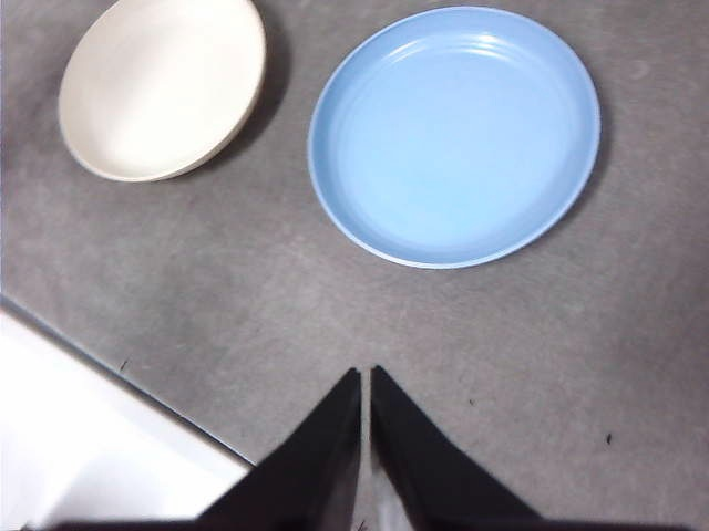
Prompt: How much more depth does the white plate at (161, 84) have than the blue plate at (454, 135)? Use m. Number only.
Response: 0.08

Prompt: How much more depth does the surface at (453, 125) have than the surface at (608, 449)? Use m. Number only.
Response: 0.08

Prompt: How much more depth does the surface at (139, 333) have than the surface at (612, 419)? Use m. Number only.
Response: 0.10

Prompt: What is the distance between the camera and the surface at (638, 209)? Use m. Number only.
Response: 0.33

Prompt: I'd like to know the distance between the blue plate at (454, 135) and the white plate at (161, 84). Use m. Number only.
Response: 0.27

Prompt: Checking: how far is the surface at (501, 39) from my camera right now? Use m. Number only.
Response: 0.37

